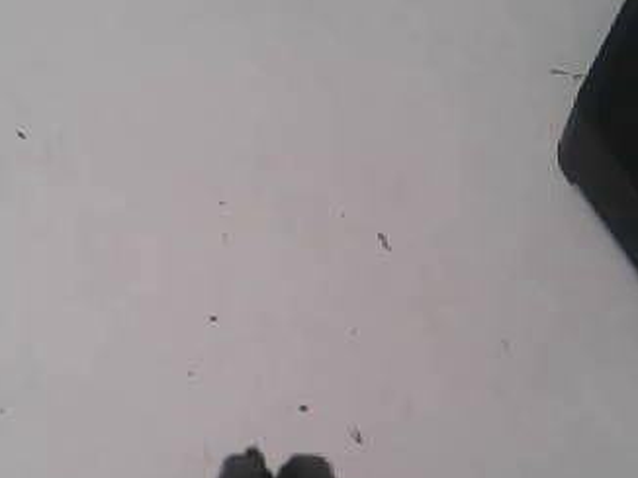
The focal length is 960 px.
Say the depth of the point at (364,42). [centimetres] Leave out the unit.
44.9

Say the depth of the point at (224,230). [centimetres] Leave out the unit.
35.0

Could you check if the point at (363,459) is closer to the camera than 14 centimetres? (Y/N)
N

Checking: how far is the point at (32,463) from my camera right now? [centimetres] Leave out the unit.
26.8

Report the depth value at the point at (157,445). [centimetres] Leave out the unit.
27.6

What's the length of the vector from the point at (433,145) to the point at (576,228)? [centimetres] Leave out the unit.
6.7

